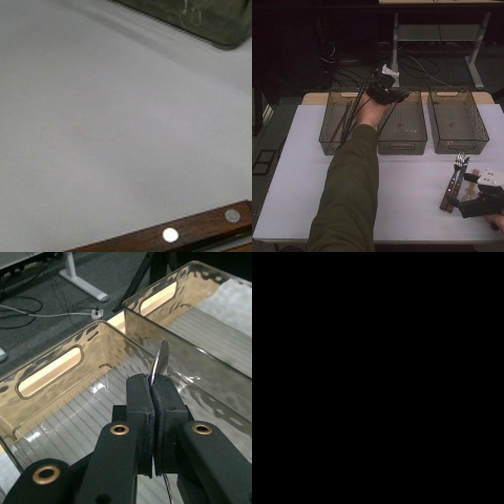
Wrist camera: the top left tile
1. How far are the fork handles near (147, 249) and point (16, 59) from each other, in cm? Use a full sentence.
The direct distance between the fork handles near (147, 249) and point (16, 59) works out to 16.9 centimeters.
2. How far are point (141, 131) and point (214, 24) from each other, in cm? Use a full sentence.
The direct distance between point (141, 131) and point (214, 24) works out to 9.3 centimeters.
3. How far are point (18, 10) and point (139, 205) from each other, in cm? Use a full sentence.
The direct distance between point (18, 10) and point (139, 205) works out to 21.6 centimeters.
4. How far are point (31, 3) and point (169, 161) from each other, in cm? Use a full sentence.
The direct distance between point (31, 3) and point (169, 161) works out to 20.6 centimeters.
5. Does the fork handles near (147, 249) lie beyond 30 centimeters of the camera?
No
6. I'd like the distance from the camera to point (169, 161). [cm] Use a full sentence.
Point (169, 161) has a depth from the camera of 17.2 centimeters.
